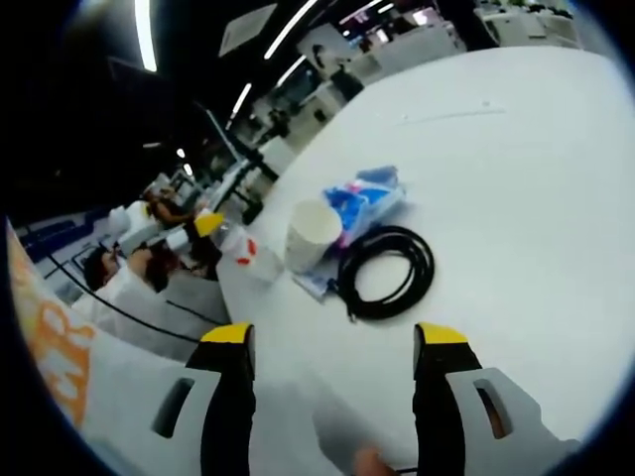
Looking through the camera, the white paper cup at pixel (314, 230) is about 0.240 m away.
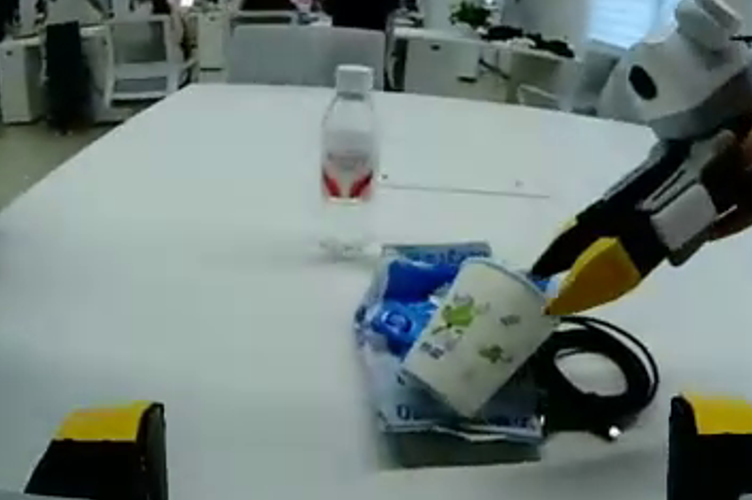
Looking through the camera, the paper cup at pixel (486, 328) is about 0.245 m away.
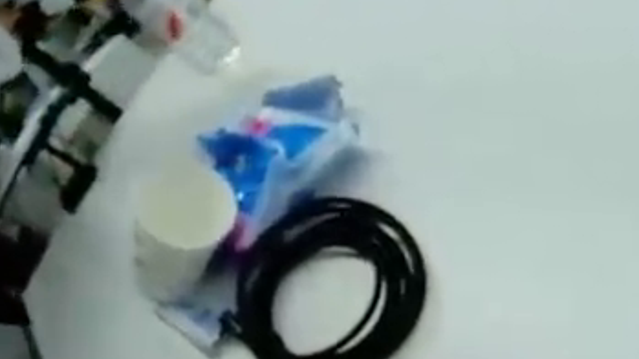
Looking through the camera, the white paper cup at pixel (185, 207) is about 0.227 m away.
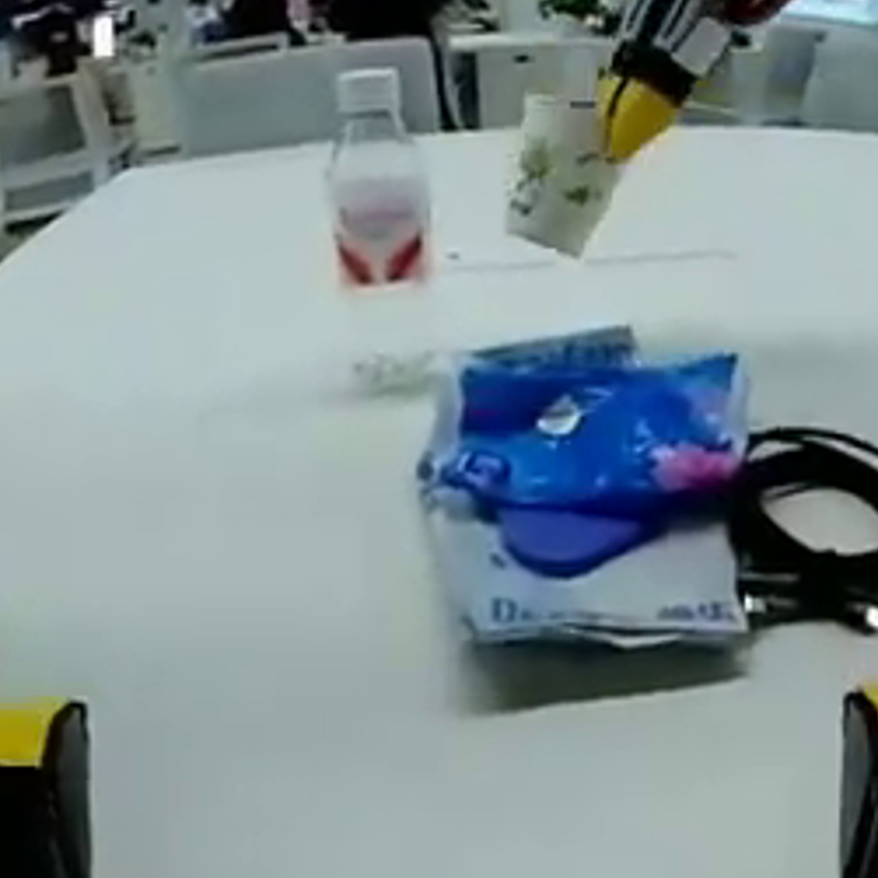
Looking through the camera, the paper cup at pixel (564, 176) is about 0.393 m away.
